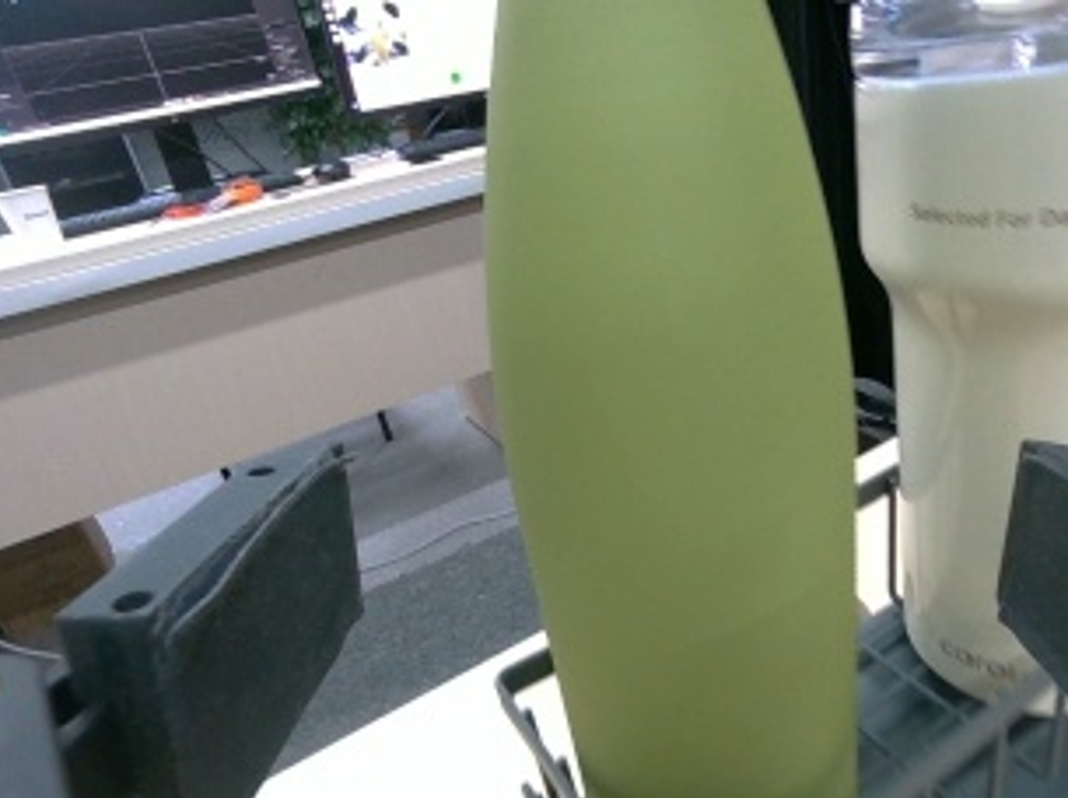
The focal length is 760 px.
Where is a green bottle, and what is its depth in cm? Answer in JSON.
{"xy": [667, 316], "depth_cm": 11.3}
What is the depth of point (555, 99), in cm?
10.9
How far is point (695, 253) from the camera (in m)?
0.111
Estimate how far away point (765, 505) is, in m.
0.127
